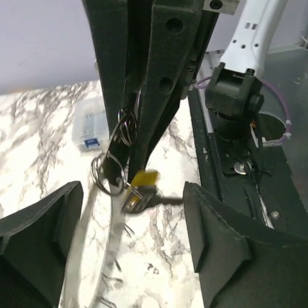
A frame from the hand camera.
With a tolerance of 1 centimetre, is the gripper pointed at the key seen at 145,179?
nope
Looking down the gripper's axis, how far ahead of the tips is the key seen at 145,179? Reply in plain English.
The key seen at 145,179: 2.0 centimetres.
